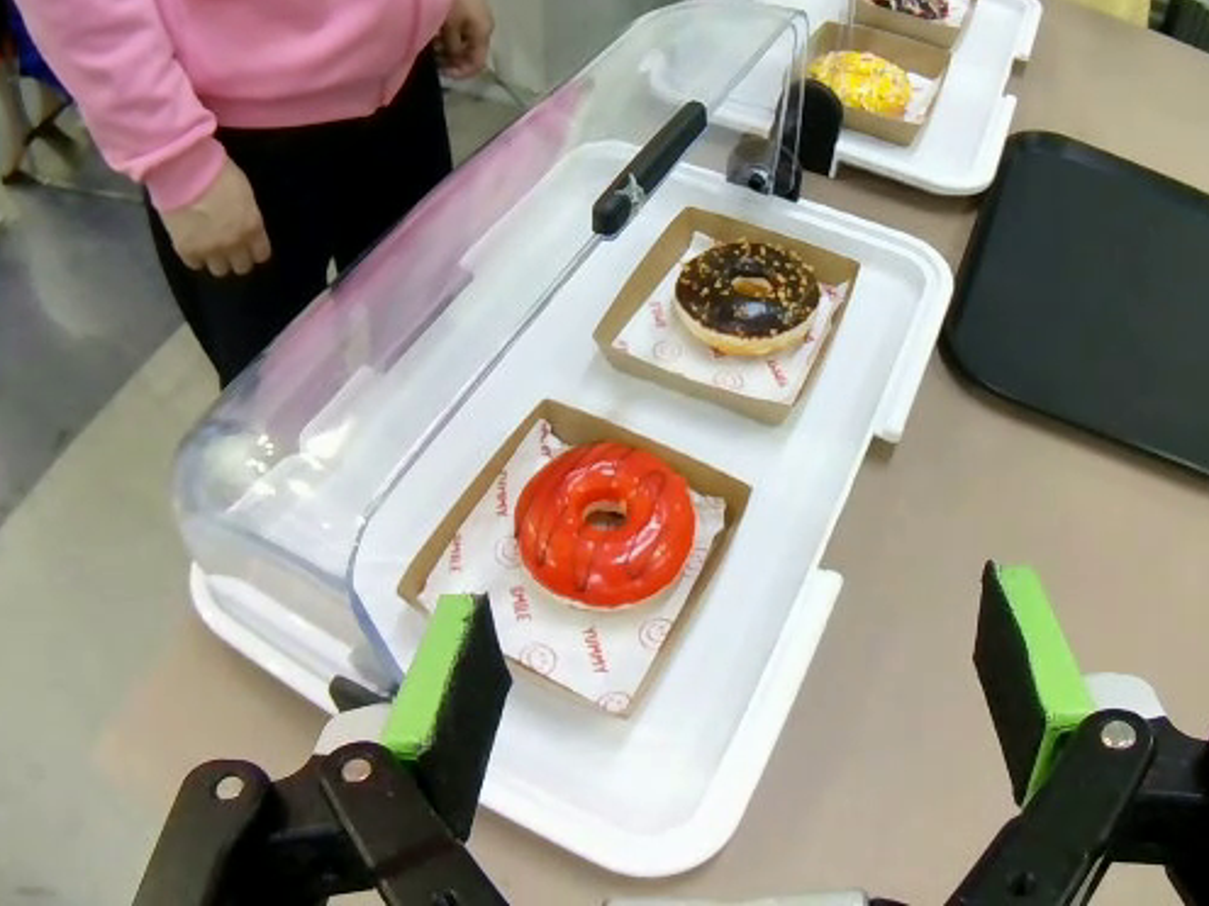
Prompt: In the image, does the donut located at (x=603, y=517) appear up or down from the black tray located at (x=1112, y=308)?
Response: down

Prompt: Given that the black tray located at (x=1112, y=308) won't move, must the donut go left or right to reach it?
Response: right

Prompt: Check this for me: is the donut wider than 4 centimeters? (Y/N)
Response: Y

